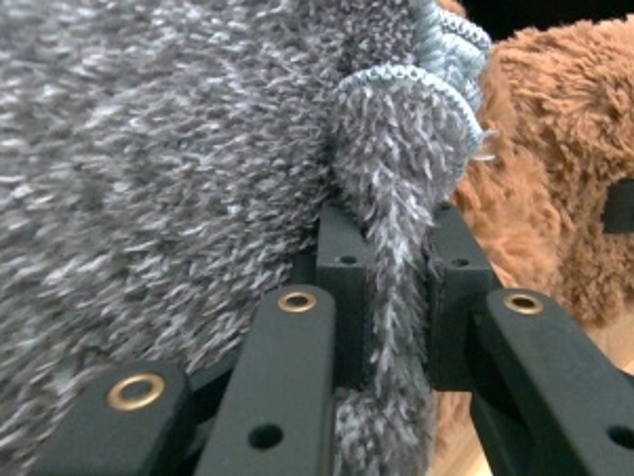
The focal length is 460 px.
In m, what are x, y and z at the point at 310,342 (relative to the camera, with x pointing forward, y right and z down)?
(0.067, -0.001, 0.015)

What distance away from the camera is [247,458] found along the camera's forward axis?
4.8 cm

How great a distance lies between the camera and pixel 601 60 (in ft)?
0.564

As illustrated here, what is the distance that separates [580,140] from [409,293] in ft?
0.407

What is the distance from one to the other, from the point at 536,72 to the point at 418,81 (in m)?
0.096

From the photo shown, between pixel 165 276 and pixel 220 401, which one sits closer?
pixel 220 401

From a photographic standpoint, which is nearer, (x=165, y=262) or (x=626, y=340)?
(x=165, y=262)

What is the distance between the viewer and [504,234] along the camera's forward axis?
159 millimetres

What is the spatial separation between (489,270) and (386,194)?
0.091 ft

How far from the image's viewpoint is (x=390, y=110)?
103 mm

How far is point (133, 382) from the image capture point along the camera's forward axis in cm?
6.4

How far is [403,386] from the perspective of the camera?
8.4cm

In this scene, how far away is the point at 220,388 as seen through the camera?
0.075 m

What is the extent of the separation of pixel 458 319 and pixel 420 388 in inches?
0.60

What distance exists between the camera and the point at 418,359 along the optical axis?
0.087 meters

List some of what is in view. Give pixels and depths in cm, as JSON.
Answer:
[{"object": "ribbed blue-grey hem", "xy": [437, 85], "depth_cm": 10.6}]

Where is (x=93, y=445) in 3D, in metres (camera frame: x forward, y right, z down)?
(0.054, -0.025, 0.024)

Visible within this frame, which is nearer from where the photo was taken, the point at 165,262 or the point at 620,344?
the point at 165,262
